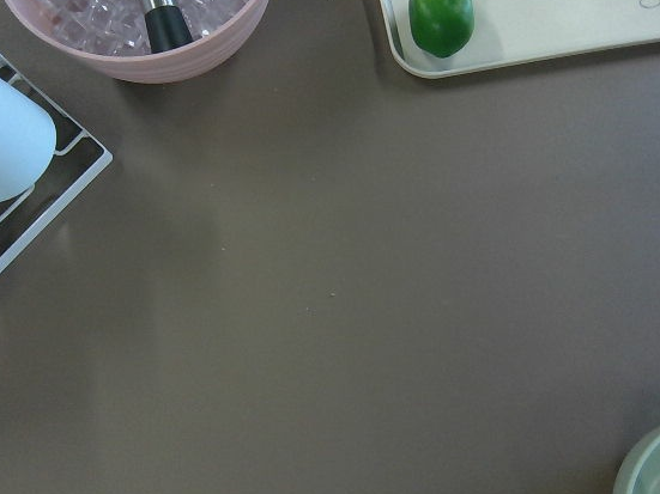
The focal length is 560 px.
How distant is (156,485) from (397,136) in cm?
31.2

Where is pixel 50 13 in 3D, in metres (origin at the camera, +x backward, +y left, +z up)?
(-0.399, 0.205, 0.171)

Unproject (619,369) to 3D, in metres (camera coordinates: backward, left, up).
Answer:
(-0.409, -0.209, -0.088)

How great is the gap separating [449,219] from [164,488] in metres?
0.283

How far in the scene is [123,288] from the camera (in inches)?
16.33

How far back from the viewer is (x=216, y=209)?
428 mm

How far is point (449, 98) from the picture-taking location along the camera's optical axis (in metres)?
0.449

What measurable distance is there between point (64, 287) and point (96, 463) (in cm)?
12.9

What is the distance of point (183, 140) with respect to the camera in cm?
43.9

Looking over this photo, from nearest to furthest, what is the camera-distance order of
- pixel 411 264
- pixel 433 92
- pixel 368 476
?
pixel 368 476
pixel 411 264
pixel 433 92

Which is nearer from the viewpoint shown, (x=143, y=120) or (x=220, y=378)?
(x=220, y=378)

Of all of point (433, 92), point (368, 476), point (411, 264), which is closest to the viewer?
point (368, 476)

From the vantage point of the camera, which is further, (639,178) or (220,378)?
(639,178)

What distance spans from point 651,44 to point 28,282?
53.1cm

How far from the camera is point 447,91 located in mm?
450

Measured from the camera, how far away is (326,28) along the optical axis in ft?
1.509

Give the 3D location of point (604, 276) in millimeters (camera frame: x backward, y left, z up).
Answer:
(-422, -205, -22)

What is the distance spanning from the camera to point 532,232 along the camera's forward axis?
1.405 feet

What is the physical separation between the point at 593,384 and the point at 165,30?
386 millimetres

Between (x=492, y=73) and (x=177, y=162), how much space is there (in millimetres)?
264

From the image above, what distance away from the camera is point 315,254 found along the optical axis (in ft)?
1.385

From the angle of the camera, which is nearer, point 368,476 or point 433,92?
point 368,476

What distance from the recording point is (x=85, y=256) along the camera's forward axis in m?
0.419
